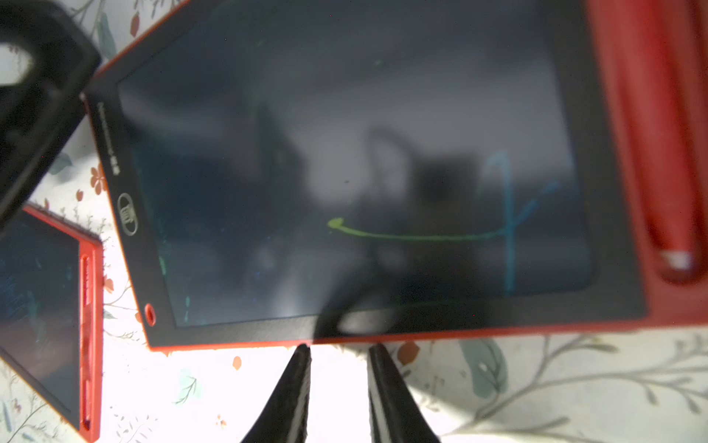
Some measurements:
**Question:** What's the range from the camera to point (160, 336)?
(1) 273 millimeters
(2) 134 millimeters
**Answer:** 2

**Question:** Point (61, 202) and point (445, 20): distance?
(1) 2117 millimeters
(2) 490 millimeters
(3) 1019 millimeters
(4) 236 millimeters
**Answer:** 4

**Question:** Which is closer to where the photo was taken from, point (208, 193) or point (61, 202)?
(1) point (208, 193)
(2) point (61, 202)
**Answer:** 1

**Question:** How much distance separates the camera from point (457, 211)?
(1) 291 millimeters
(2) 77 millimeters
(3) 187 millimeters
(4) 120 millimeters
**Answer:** 2

